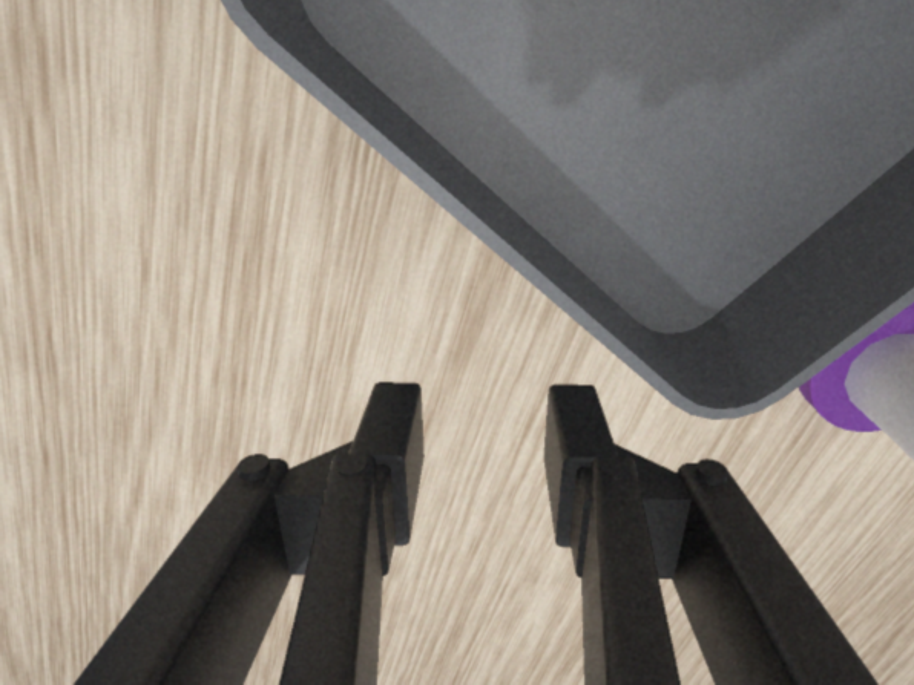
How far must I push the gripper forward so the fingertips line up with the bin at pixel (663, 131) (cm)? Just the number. 18.6
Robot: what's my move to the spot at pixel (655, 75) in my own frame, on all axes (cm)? 8.0 right, 6.7 up, 18.5 forward
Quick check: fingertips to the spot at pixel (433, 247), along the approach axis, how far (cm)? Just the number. 18.9
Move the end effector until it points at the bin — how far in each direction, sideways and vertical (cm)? 8.8 right, 4.2 up
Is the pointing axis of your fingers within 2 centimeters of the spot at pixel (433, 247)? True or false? False
